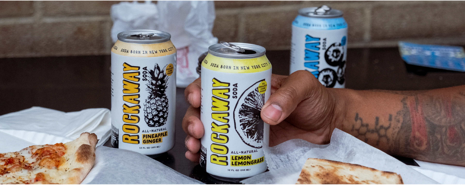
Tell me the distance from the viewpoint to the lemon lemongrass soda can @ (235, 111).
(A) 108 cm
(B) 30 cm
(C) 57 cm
C
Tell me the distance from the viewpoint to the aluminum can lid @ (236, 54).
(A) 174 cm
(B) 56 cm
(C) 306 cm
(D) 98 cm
B
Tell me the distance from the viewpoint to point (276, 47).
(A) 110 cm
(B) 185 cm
A
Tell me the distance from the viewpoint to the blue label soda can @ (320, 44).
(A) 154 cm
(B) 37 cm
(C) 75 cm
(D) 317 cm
C
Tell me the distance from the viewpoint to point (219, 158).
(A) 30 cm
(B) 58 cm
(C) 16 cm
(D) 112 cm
B
